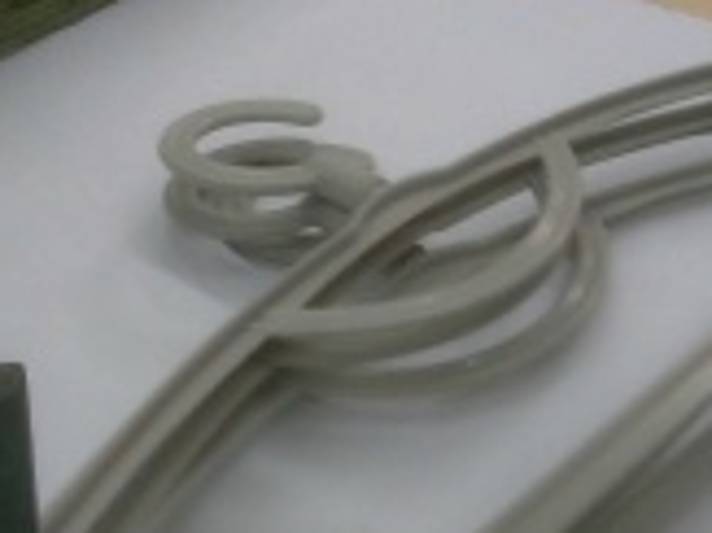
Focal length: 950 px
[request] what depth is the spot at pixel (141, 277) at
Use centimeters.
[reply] Depth: 30.0 centimeters.
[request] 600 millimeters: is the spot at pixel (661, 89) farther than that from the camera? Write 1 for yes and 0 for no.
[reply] 0
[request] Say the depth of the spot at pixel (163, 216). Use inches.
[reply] It's roughly 12.8 inches from the lens.
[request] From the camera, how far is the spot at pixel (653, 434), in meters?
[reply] Estimated at 0.227 meters.
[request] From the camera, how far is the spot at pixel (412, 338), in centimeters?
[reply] It's about 24.9 centimeters away.
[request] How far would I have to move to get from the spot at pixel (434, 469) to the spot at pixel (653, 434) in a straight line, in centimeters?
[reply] Roughly 5.4 centimeters.
